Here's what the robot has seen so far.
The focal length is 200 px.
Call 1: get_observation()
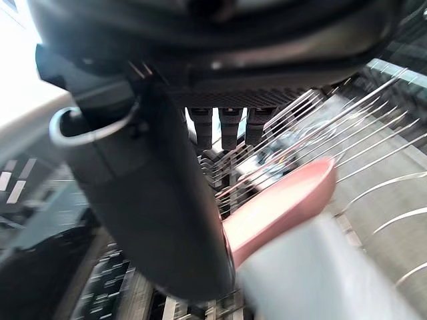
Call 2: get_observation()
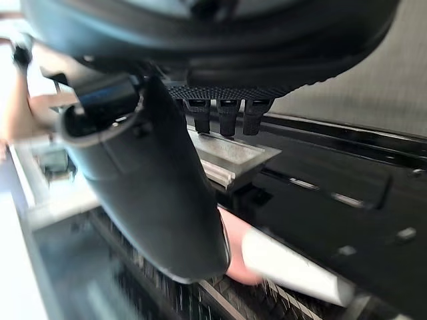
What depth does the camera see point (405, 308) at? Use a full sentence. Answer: Looking through the camera, point (405, 308) is about 89 mm away.
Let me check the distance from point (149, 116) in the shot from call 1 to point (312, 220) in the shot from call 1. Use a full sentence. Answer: Measured point to point, point (149, 116) in the shot from call 1 and point (312, 220) in the shot from call 1 are 176 mm apart.
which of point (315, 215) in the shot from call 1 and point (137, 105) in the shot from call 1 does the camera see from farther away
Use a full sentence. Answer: Of the pair point (315, 215) in the shot from call 1 and point (137, 105) in the shot from call 1, the one farther out is point (315, 215) in the shot from call 1.
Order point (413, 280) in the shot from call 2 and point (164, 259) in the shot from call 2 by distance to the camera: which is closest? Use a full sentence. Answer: Of point (164, 259) in the shot from call 2 and point (413, 280) in the shot from call 2, the one nearer the lens is point (164, 259) in the shot from call 2.
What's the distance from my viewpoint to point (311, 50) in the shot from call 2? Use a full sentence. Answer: The scene depth at point (311, 50) in the shot from call 2 is 41 mm.
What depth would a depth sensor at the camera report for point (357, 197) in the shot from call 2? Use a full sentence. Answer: The distance from the camera to point (357, 197) in the shot from call 2 is 156 mm.
